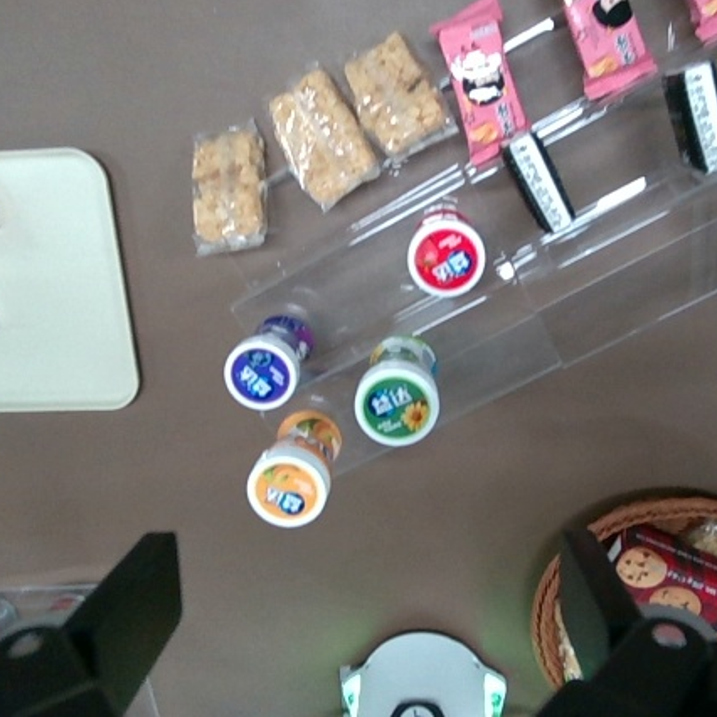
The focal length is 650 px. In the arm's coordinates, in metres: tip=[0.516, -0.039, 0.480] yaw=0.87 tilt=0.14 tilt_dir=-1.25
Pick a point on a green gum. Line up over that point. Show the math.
Green gum: at (398, 401)
Where the gripper would land: (435, 280)
Gap right in the picture ≈ -0.024 m
Gap up in the picture ≈ -0.068 m
Picture right, in the arm's axes = (cos(yaw), sin(yaw)) = (cos(0.87), sin(0.87)) = (0.645, 0.764)
Picture up, in the arm's axes = (-sin(yaw), cos(yaw)) = (-0.764, 0.645)
Move = gap right × picture right + gap up × picture up = -0.024 × (0.645, 0.764) + (-0.068) × (-0.764, 0.645) = (0.036, -0.062) m
New position = tip + move = (0.516, -0.039) + (0.036, -0.062) = (0.552, -0.101) m
Distance to move = √(0.036² + (-0.062)²) = 0.072 m
Lined up already (within 0.02 m)? 0.072 ≥ 0.02, so no
